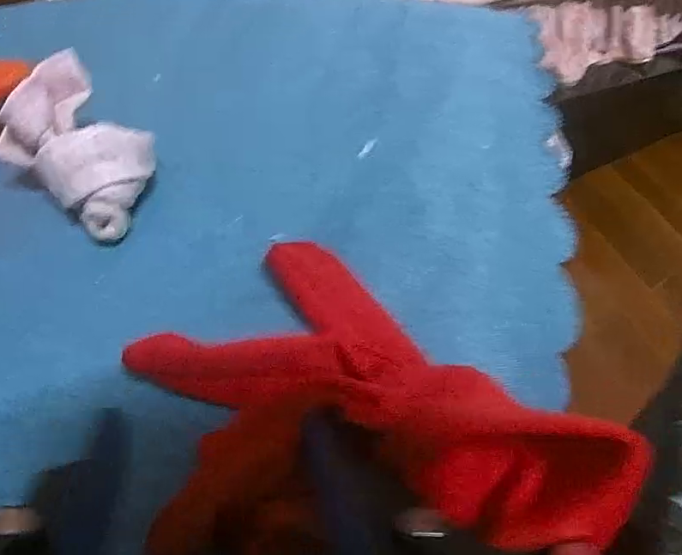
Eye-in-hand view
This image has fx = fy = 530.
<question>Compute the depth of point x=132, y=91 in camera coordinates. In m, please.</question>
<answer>The camera is 0.242 metres from point x=132, y=91.</answer>
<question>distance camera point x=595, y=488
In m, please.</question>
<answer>About 0.103 metres.</answer>
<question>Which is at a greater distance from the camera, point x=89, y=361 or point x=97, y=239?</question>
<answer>It's point x=97, y=239.</answer>
